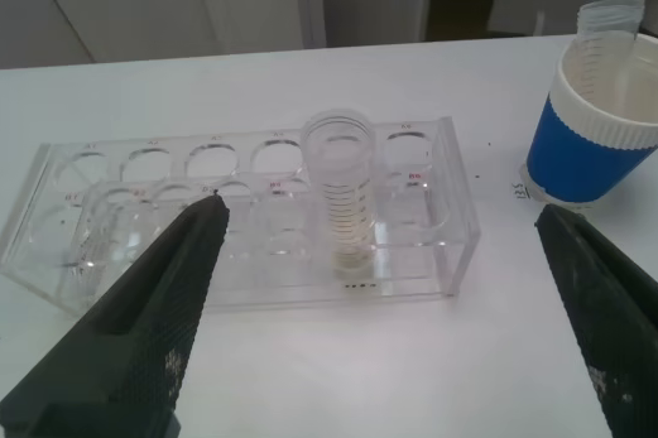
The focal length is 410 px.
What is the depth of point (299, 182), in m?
0.22
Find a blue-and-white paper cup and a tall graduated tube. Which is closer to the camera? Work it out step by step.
Blue-and-white paper cup: at (594, 143), depth ≈ 22.4 cm
Tall graduated tube: at (339, 143), depth ≈ 16.7 cm
Comparison: 16.7 < 22.4
Answer: tall graduated tube
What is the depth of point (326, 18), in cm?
117.9
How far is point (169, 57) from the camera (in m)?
1.23
